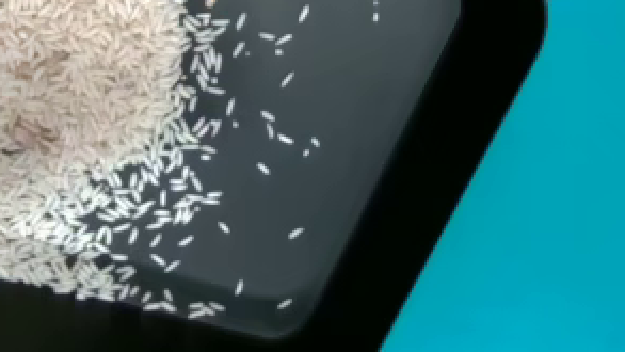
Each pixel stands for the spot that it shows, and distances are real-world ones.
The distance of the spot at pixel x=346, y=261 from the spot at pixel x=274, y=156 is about 57mm.
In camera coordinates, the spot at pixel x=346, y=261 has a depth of 291mm.
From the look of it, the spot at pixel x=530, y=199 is 311mm from the camera.
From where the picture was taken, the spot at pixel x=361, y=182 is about 283mm away.
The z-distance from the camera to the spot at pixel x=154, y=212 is 261mm.
